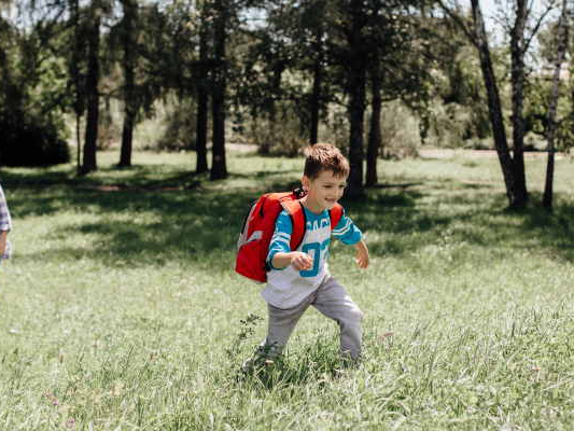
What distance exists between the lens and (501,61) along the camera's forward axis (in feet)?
60.3

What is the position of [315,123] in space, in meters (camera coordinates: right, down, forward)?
(1.16, -3.78, 21.53)

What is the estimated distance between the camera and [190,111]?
2815 centimetres

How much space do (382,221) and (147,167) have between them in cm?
2172

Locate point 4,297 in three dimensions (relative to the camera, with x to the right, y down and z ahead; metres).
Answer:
(-3.89, 1.14, 7.48)

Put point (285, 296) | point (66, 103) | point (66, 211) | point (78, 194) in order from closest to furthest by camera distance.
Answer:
point (285, 296)
point (66, 211)
point (78, 194)
point (66, 103)

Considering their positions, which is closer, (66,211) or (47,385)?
(47,385)

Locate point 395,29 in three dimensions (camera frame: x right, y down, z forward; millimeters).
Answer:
(3392, -5786, 16203)

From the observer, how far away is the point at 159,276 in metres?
8.27

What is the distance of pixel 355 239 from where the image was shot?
3756 mm

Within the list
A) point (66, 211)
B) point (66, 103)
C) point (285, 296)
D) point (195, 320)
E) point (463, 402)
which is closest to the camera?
point (463, 402)

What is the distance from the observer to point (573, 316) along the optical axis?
13.3 feet

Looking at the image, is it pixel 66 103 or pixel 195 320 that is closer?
pixel 195 320

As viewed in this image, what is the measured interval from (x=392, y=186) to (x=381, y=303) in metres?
17.1

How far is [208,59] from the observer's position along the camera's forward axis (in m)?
18.9

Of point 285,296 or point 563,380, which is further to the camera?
point 285,296

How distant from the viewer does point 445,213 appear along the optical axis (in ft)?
44.5

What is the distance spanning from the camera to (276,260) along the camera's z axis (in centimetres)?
302

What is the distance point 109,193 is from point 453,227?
13330 mm

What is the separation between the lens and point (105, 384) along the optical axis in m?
3.54

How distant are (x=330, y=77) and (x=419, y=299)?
544 inches

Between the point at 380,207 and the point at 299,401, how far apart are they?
1292cm

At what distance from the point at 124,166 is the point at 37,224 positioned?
18.3 meters
